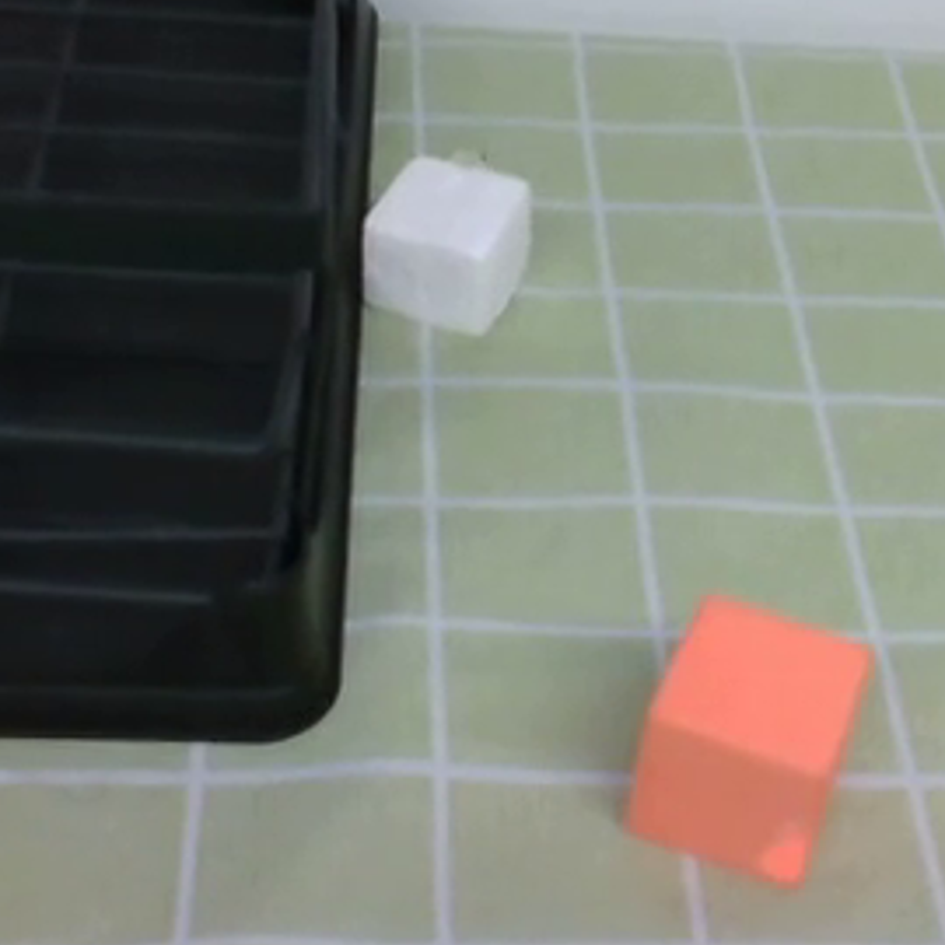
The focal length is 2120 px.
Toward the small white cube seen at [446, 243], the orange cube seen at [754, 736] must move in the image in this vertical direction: up.
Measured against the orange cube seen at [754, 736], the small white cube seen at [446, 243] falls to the left in the image.
